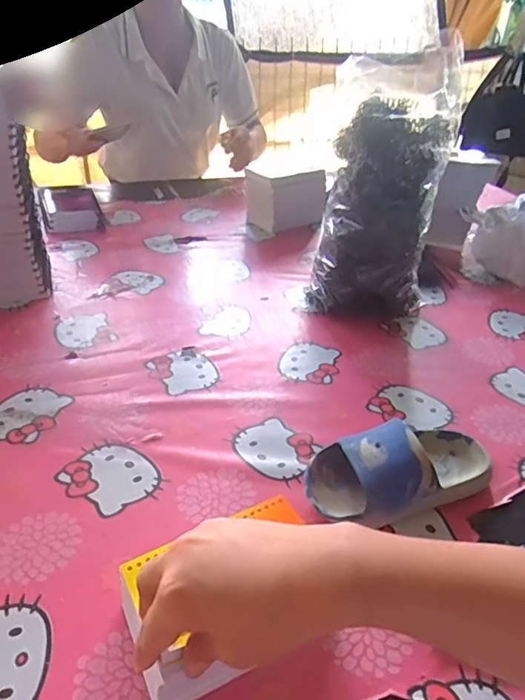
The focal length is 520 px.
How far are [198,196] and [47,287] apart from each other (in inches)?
18.47

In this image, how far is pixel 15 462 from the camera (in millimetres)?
476

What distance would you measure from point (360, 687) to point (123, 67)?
1268mm

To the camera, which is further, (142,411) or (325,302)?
(325,302)

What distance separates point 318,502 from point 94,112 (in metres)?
1.156

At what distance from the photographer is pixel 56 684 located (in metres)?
0.326

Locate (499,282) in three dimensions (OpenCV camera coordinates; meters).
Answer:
(0.392, -0.112, 0.858)

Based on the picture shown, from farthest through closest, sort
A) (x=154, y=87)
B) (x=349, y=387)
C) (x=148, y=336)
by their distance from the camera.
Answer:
(x=154, y=87) → (x=148, y=336) → (x=349, y=387)

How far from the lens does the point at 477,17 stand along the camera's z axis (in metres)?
2.285

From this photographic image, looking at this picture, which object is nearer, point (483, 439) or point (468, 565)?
point (468, 565)

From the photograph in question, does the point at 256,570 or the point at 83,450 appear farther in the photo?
the point at 83,450

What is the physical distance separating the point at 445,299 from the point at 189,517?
541 mm

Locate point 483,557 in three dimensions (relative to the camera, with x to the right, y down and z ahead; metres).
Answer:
(0.112, 0.105, 0.263)

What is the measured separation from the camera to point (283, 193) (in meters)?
0.915

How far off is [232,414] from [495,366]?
13.56 inches

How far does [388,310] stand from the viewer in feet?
2.299

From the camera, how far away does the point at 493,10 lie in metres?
2.288

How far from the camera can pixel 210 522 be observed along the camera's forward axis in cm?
28.1

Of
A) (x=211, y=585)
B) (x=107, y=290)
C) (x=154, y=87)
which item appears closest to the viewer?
(x=211, y=585)

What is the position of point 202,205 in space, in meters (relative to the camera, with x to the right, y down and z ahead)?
(-0.124, -0.299, 1.073)

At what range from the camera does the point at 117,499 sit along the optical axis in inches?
17.62

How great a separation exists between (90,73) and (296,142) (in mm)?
917

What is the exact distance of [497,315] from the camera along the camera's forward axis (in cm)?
74.6
